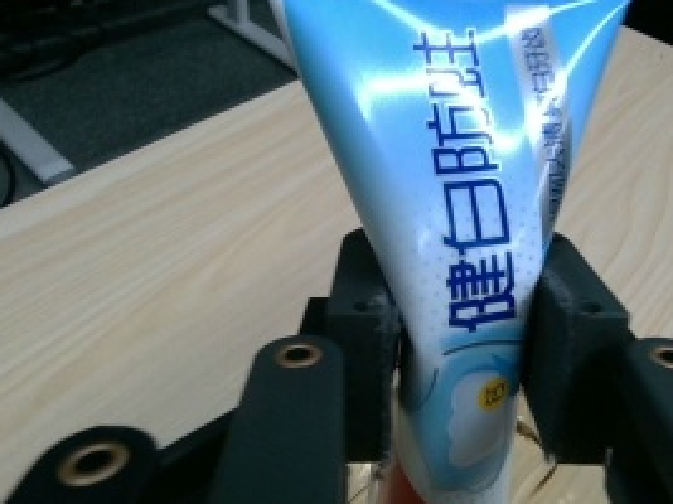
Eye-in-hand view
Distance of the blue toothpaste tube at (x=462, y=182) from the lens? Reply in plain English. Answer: Relative to the camera, the blue toothpaste tube at (x=462, y=182) sits at a depth of 3.2 inches.
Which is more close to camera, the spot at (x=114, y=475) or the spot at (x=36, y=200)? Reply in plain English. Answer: Of the two, the spot at (x=114, y=475) and the spot at (x=36, y=200), the one nearest the camera is the spot at (x=114, y=475).
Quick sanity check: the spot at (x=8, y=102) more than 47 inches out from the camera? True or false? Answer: True.
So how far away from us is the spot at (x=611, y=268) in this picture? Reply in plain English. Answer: The spot at (x=611, y=268) lies at roughly 11.4 inches from the camera.
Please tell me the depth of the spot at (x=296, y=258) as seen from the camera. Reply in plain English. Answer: Along the camera's viewing axis, the spot at (x=296, y=258) is 11.3 inches out.
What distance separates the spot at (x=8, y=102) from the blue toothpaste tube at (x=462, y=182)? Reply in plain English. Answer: As the crow flies, the spot at (x=8, y=102) to the blue toothpaste tube at (x=462, y=182) is 67.8 inches.
